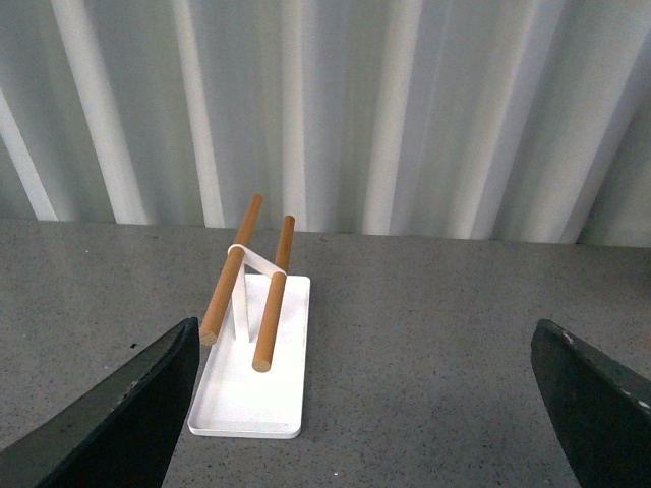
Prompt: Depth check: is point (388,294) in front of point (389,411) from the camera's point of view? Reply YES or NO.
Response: NO

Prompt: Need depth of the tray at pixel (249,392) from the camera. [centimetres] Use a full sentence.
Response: The depth at the tray at pixel (249,392) is 42.3 cm.

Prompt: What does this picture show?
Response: It shows a white stand holding two brown wooden bars, seen between two dark gripper fingers, with a pale curtain in the background.

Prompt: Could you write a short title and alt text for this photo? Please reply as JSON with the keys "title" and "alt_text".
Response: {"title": "Stand with Two Wooden Bars", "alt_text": "A white stand with a flat base holds two slanted brown wooden bars on a dark grey surface, with a pale curtain behind and dark gripper fingers at either side."}

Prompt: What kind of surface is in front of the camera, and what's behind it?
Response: It's a plain dark grey surface with a pale, pleated curtain behind it.

